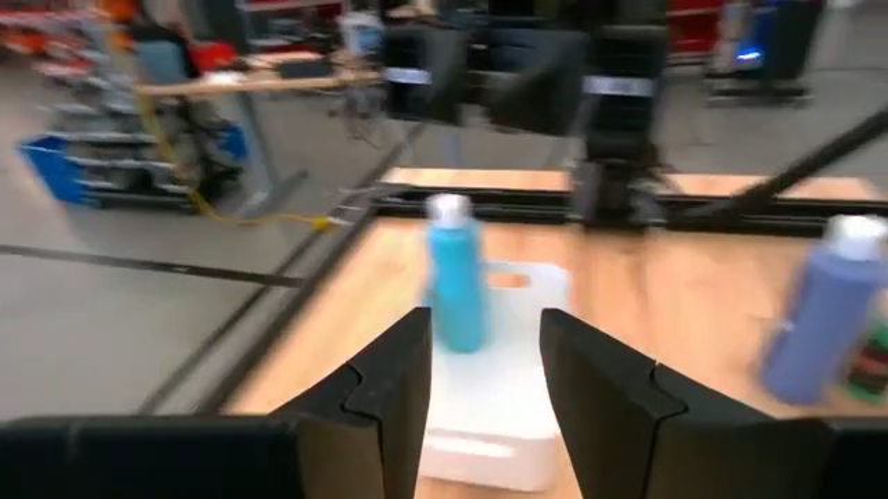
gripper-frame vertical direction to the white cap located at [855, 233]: Down
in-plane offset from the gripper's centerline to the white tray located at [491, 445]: Right by 1.9cm and down by 17.1cm
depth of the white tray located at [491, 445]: 30.4cm
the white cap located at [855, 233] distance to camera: 30.6cm
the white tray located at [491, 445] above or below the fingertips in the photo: Below
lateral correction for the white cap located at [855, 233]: Right by 27.0cm
